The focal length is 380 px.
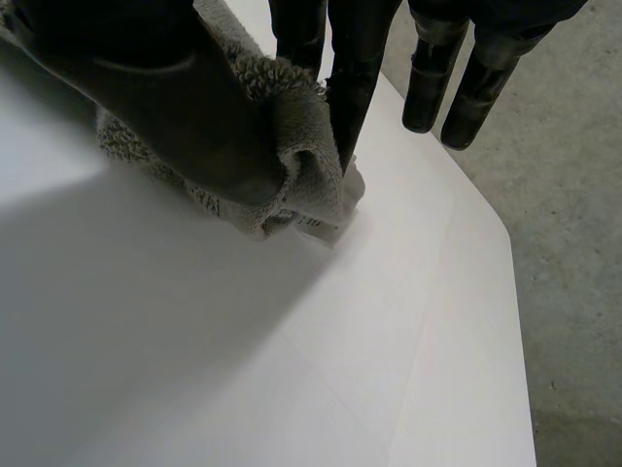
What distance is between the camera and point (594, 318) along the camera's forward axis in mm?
628

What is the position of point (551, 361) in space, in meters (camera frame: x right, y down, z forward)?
(0.442, 0.237, 0.687)

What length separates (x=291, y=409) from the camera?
0.169 meters

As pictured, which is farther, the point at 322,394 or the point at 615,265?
the point at 615,265

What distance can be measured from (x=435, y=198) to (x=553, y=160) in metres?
0.260

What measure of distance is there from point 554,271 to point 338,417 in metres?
0.590

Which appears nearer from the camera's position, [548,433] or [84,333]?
[84,333]

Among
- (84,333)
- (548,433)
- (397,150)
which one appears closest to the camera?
(84,333)

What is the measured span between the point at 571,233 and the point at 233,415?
2.068 ft

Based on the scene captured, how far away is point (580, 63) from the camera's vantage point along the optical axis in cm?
51.2

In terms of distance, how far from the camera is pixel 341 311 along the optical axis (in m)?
0.221

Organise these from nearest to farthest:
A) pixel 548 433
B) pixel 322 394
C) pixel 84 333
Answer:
pixel 84 333 < pixel 322 394 < pixel 548 433

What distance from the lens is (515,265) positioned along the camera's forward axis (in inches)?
25.52

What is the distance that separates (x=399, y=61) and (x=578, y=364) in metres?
0.606

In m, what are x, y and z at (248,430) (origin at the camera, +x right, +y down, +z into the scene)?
(-0.024, 0.079, 0.151)

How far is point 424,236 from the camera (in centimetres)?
35.7

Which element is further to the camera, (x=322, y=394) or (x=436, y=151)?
(x=436, y=151)

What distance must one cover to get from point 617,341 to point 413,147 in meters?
0.491

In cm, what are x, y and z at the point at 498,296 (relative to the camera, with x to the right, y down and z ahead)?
(20.5, 7.1, 41.0)

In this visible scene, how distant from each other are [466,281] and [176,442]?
0.308m

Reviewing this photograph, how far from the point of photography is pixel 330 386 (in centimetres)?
19.0

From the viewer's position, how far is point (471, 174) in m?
0.621

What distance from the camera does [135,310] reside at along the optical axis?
0.144 m
